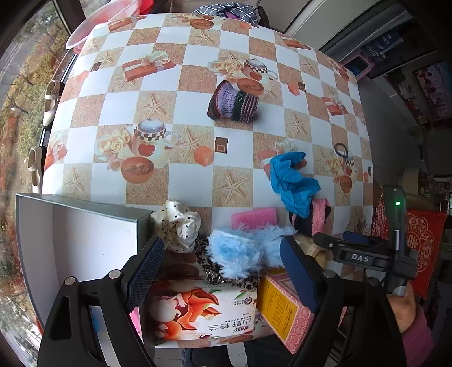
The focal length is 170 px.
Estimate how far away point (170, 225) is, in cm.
20.8
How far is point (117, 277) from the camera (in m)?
0.068
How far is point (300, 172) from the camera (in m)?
0.296
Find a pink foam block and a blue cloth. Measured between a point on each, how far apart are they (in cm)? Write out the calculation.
Pink foam block: pixel (258, 218), depth ~ 25.1 cm
Blue cloth: pixel (295, 189), depth ~ 26.0 cm
Gap in the image plane ~ 7.8 cm
Depth gap = 26.0 - 25.1 = 0.9 cm
Total distance = sqrt(gap in the image plane**2 + depth gap**2) = sqrt(7.8**2 + 0.9**2) = 7.9 cm
